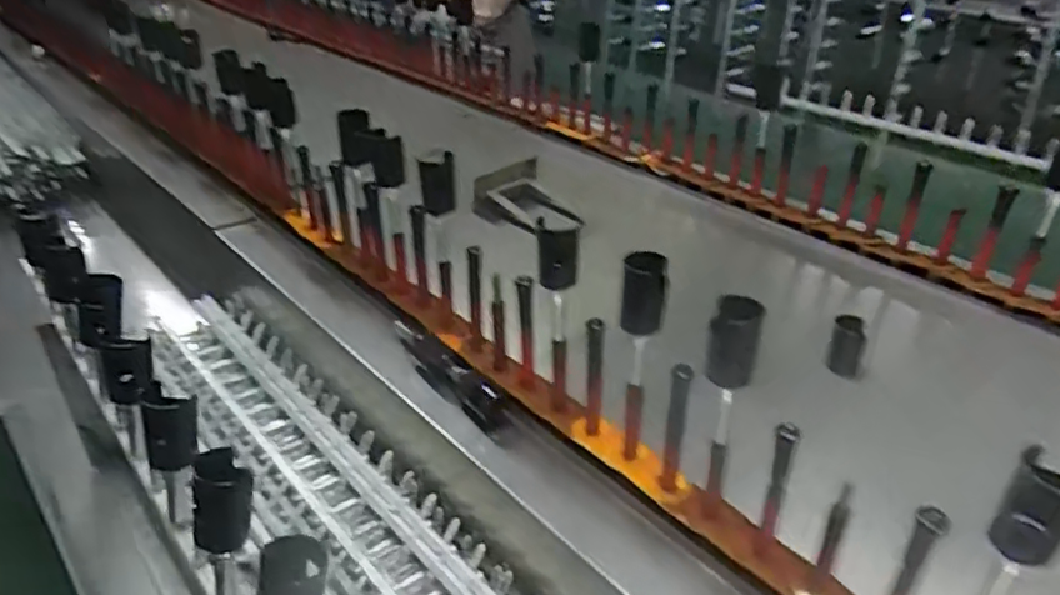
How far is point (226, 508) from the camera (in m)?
0.544
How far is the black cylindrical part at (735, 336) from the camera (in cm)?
62.0
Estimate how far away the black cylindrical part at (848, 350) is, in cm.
96.7
